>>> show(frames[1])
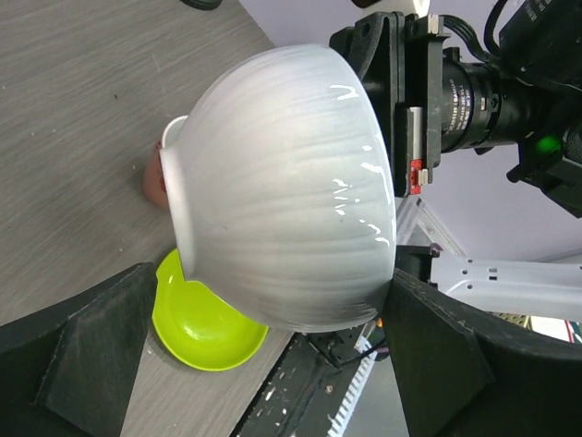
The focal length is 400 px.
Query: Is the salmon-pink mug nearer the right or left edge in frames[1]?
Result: Left.
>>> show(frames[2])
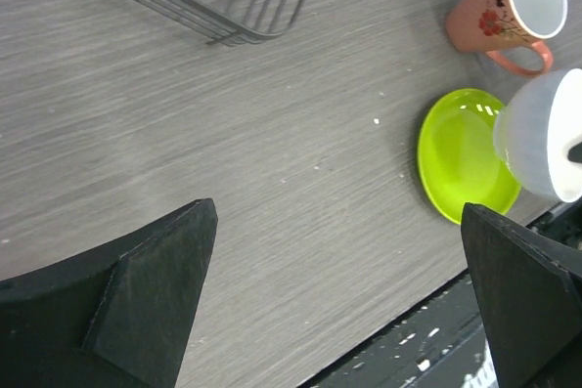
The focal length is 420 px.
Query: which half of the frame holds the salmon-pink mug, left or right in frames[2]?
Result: Right.
